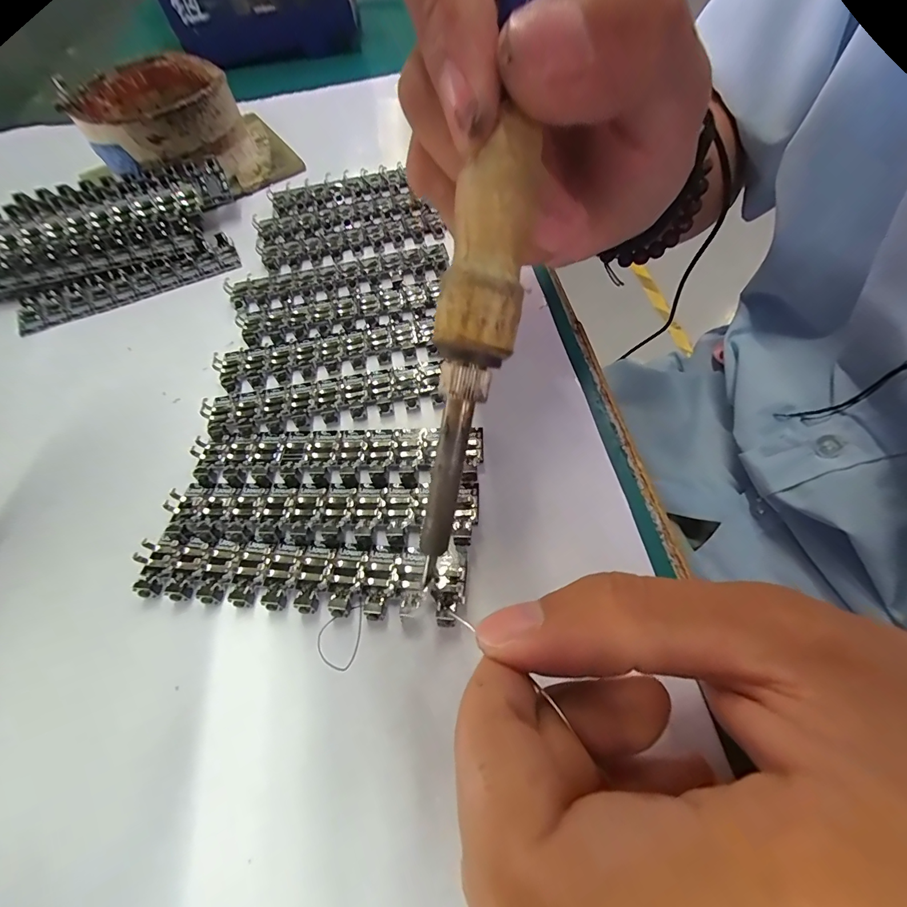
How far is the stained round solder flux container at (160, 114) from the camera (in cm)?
24.9
